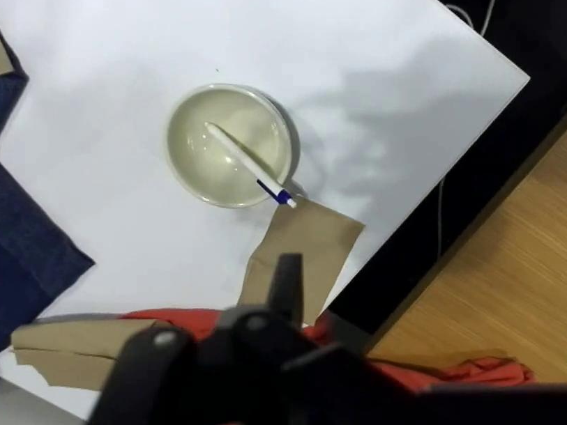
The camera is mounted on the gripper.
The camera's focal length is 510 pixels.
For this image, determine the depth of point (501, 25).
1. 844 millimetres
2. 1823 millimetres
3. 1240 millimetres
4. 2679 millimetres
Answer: 3
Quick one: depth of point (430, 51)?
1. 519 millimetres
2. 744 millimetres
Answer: 1
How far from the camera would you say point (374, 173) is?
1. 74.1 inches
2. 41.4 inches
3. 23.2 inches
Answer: 3
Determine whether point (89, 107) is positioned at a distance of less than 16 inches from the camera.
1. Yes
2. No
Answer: 2
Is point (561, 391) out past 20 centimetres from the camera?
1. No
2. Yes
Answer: 1
